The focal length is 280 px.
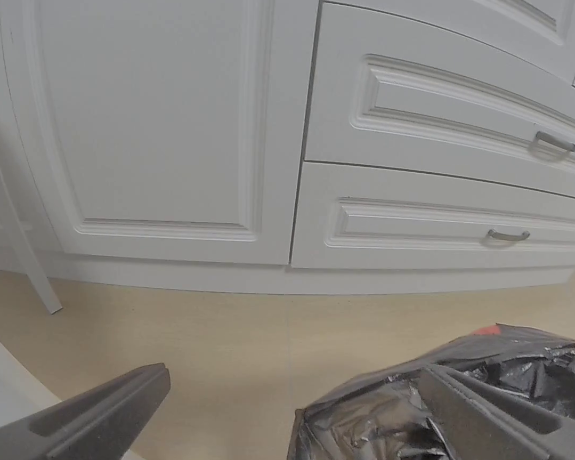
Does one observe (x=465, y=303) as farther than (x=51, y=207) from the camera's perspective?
Yes

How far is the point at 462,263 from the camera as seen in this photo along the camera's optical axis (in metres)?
0.461

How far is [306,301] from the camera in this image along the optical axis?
490 mm

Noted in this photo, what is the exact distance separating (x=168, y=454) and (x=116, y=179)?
36.3cm

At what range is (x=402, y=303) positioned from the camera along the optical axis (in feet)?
1.636

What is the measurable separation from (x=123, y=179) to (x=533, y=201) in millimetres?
657

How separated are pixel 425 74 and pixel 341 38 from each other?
0.109m

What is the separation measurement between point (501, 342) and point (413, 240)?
30.6cm

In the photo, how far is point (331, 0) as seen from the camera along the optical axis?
23.1 centimetres

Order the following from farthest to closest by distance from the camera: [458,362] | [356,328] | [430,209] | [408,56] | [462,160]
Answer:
[356,328] → [430,209] → [462,160] → [408,56] → [458,362]

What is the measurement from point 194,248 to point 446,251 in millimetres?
421

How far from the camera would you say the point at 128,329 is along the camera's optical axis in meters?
0.404

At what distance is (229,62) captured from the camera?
0.266m

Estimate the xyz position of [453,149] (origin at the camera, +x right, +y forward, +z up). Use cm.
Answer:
(22.5, 33.1, 11.0)

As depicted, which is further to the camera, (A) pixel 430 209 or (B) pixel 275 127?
(A) pixel 430 209

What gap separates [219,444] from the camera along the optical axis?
11.20 inches

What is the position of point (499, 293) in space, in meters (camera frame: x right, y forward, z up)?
(0.486, 0.526, -0.146)

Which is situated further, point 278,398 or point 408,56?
point 278,398

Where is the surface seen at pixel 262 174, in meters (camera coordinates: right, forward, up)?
(-0.032, 0.348, 0.071)

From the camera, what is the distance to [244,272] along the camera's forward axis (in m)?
0.455

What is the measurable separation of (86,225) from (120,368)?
228mm

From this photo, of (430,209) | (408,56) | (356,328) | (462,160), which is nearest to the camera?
(408,56)

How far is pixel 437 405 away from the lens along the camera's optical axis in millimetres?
74
